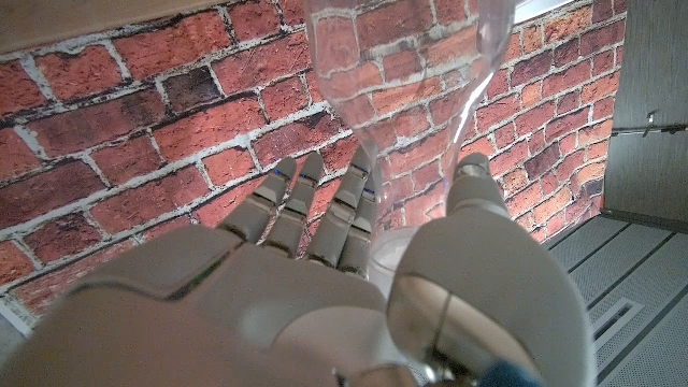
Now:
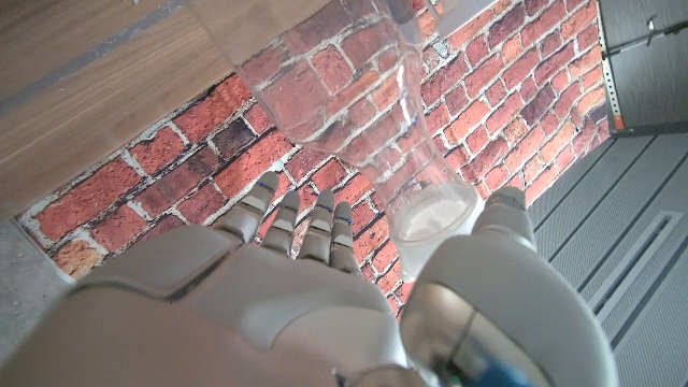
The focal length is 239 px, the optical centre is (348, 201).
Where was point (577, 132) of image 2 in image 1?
[572, 201]
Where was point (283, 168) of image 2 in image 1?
[248, 145]
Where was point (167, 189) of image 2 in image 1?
[82, 126]
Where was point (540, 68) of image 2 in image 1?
[552, 124]
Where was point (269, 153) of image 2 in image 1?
[234, 122]
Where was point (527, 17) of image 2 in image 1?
[553, 67]
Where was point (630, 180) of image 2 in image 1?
[600, 259]
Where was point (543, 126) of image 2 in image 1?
[542, 184]
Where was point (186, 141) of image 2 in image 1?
[126, 73]
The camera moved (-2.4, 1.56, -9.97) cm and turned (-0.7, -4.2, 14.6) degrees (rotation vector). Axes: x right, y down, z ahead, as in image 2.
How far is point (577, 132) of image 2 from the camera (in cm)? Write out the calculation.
In image 1: (572, 201)
Lens distortion: small
Without the rotation = (572, 201) rotated by (0.7, 4.2, -14.6) degrees = (599, 135)
Shift in x = 599 - 577 = 22 px
Pixels from centre = 599 - 348 = 251 px
Depth = (focal length * move right - pixels from centre * move ahead) / shift = (239 * (-2.4) - 251 * (-9.97)) / 22 = (-573.6 - (-2502.47)) / 22 = 1928.87 / 22 = 87.7 cm
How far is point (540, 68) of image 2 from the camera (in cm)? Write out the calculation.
In image 1: (552, 124)
Lens distortion: small, but non-square pixels can throw off triangulation
Depth by eye ≈ 81.2 cm
